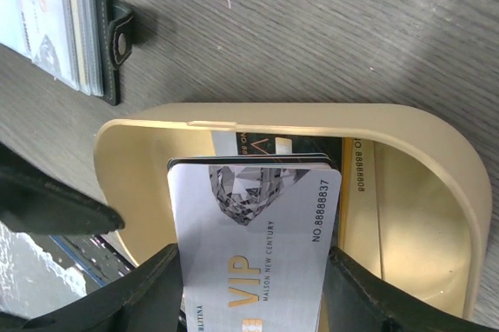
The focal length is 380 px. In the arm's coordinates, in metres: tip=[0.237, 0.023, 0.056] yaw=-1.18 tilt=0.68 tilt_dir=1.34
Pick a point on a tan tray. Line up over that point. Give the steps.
Tan tray: at (426, 230)
Going straight down, the gripper lands at: (252, 254)
Offset right in the image ≈ 0.055 m
Offset up in the image ≈ 0.005 m
Image right, in the arm's axes = (cos(yaw), sin(yaw)) = (cos(-1.18), sin(-1.18)) = (0.381, -0.925)
Image up, in the arm's axes = (-sin(yaw), cos(yaw)) = (0.925, 0.381)
Move = offset right × image right + offset up × image up = 0.055 × (0.381, -0.925) + 0.005 × (0.925, 0.381) = (0.026, -0.049) m
New position = tip + move = (0.237, 0.023) + (0.026, -0.049) = (0.263, -0.026) m
Length of the move = √(0.026² + (-0.049)²) = 0.055 m
Lined up before moving (within 0.02 m)? 0.055 ≥ 0.02, so no
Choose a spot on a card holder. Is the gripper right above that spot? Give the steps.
Card holder: at (115, 40)
Going straight down, the gripper lands at: (252, 254)
Offset right in the image ≈ -0.118 m
Offset up in the image ≈ 0.071 m
Image right, in the arm's axes = (cos(yaw), sin(yaw)) = (cos(-1.18), sin(-1.18)) = (0.381, -0.925)
Image up, in the arm's axes = (-sin(yaw), cos(yaw)) = (0.925, 0.381)
Move = offset right × image right + offset up × image up = -0.118 × (0.381, -0.925) + 0.071 × (0.925, 0.381) = (0.021, 0.136) m
New position = tip + move = (0.237, 0.023) + (0.021, 0.136) = (0.258, 0.159) m
Length of the move = √(0.021² + 0.136²) = 0.138 m
Lined up (within 0.02 m)? 0.138 ≥ 0.02, so no
